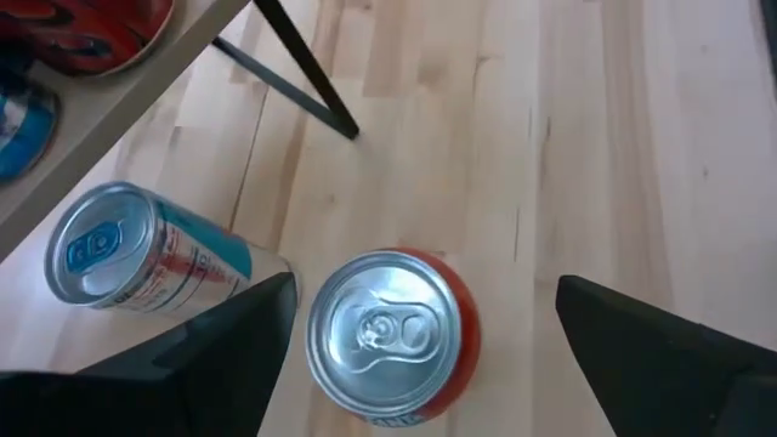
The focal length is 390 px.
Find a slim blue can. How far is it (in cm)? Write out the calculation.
Pixel: (135, 253)
Edge pixels: (147, 312), (161, 197)
Span in the image = √((161 − 147)² + (312 − 197)²) = 116 px
Real span ≈ 4.8 cm
Depth = focal length × real span / span in the image = 390 × 4.8 / 116 = 16.1 cm
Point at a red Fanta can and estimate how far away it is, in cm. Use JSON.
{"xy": [391, 338], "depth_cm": 12.7}
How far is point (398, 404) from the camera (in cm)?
12.1
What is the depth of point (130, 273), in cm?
14.6
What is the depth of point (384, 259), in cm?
13.6
